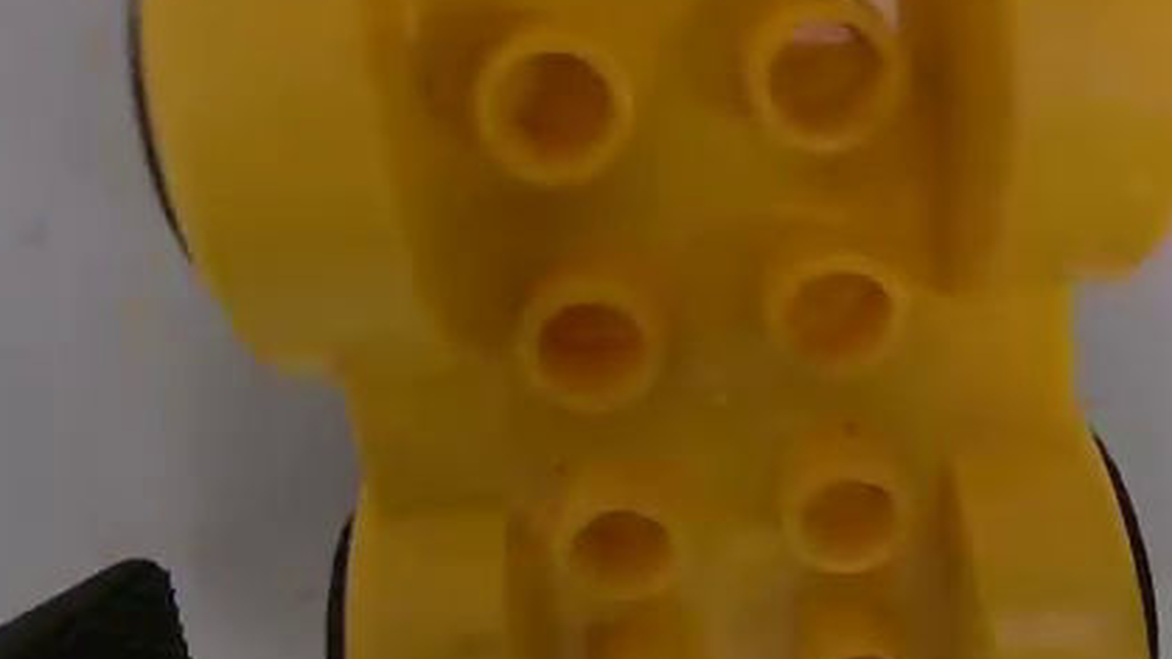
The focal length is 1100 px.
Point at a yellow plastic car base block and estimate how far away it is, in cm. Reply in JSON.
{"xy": [677, 236], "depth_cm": 7.0}
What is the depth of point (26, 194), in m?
0.09
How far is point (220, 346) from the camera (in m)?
0.10
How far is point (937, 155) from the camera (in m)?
0.07
